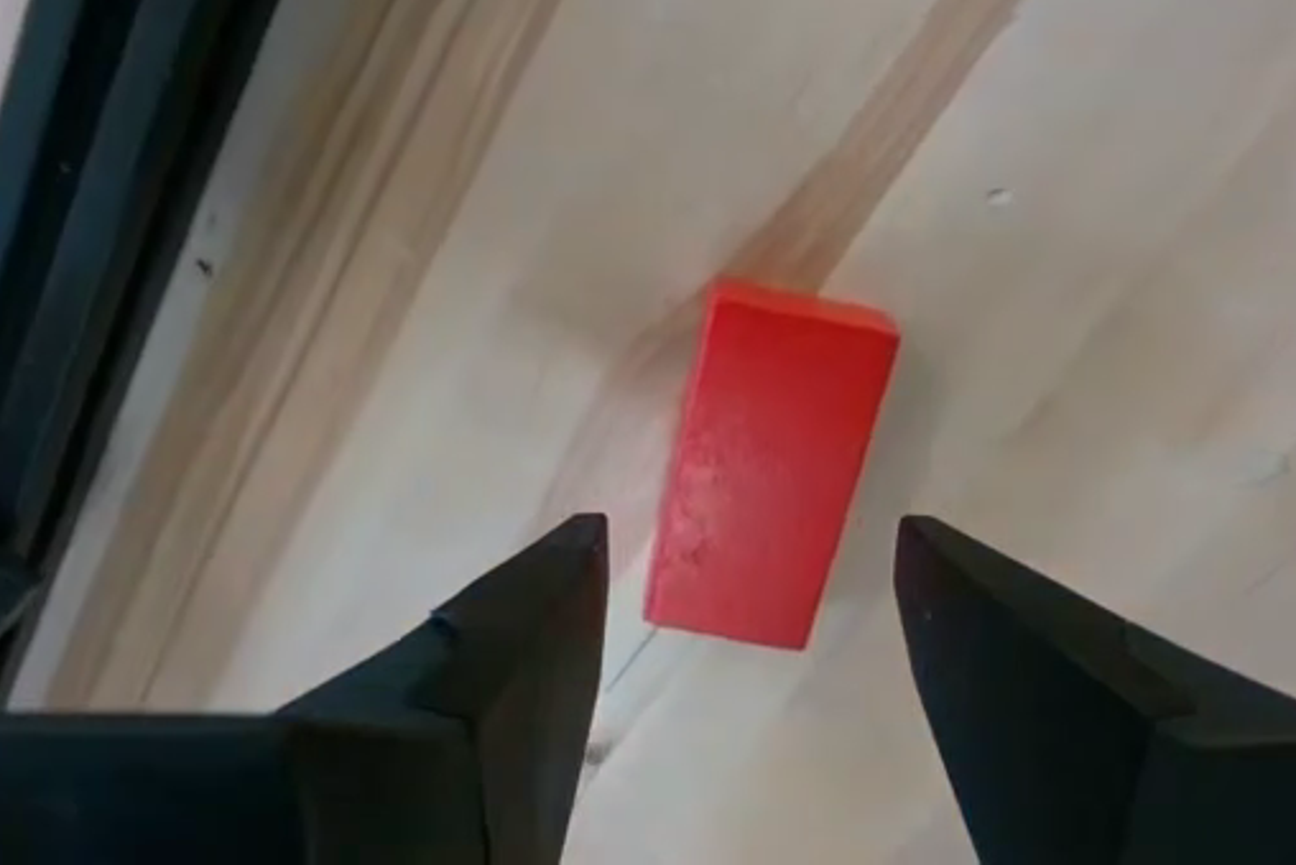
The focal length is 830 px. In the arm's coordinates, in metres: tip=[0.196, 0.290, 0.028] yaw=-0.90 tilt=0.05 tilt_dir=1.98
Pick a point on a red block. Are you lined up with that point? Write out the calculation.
Red block: at (797, 353)
Spot straight below the gripper: (763, 479)
Error right in the picture: about 0.005 m
Error up in the picture: about 0.021 m
Picture right, in the arm's axes = (cos(yaw), sin(yaw)) = (cos(-0.90), sin(-0.90)) = (0.622, -0.783)
Picture up, in the arm's axes = (-sin(yaw), cos(yaw)) = (0.783, 0.622)
Move = error right * picture right + error up * picture up = 0.005 * (0.622, -0.783) + 0.021 * (0.783, 0.622) = (0.020, 0.009) m
Goal = tip + move = (0.196, 0.290) + (0.020, 0.009) = (0.216, 0.299) m
Length of the move = sqrt(0.020^2 + 0.009^2) = 0.022 m
Lined up (within 0.02 m)? 0.022 >= 0.02, so no
